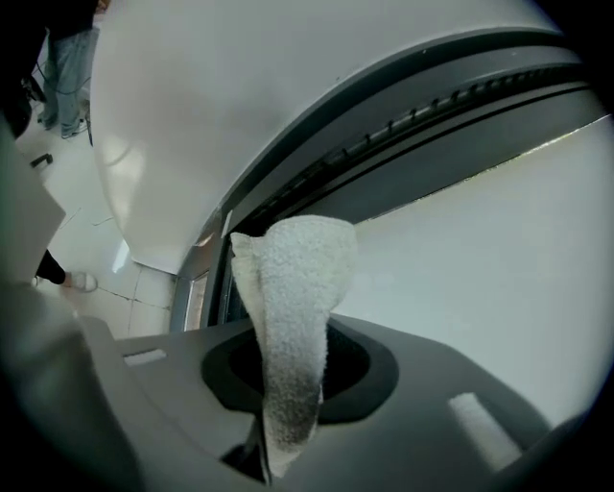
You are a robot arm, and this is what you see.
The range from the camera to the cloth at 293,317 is 7 cm.
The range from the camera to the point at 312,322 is 7 cm.
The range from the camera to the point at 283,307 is 7 cm.
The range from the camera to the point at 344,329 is 8 cm.
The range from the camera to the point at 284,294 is 8 cm.
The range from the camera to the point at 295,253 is 8 cm.
